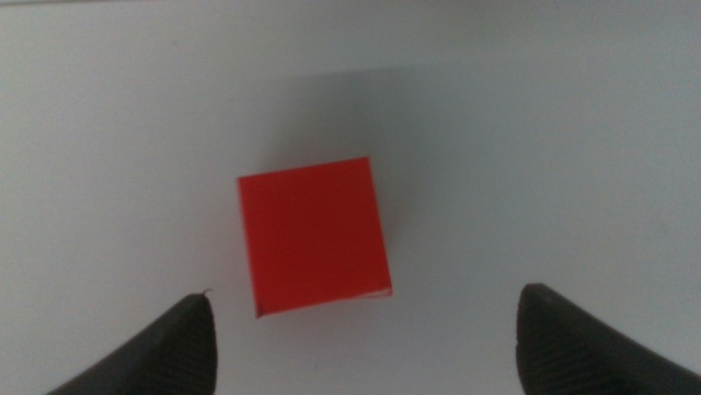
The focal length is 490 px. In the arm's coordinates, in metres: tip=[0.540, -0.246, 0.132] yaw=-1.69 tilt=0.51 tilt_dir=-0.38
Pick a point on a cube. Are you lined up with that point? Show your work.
Cube: at (314, 237)
Going straight down, the gripper lands at: (343, 298)
Offset right in the picture: about -0.010 m
Offset up in the picture: about 0.022 m
Picture right, in the arm's axes = (cos(yaw), sin(yaw)) = (cos(-1.69), sin(-1.69)) = (-0.119, -0.993)
Picture up, in the arm's axes = (-sin(yaw), cos(yaw)) = (0.993, -0.119)
Move = offset right * picture right + offset up * picture up = -0.010 * (-0.119, -0.993) + 0.022 * (0.993, -0.119) = (0.023, 0.007) m
Target = tip + move = (0.540, -0.246) + (0.023, 0.007) = (0.563, -0.239) m
Distance to move = sqrt(0.023^2 + 0.007^2) = 0.024 m
Lined up (within 0.02 m)? 0.024 >= 0.02, so no
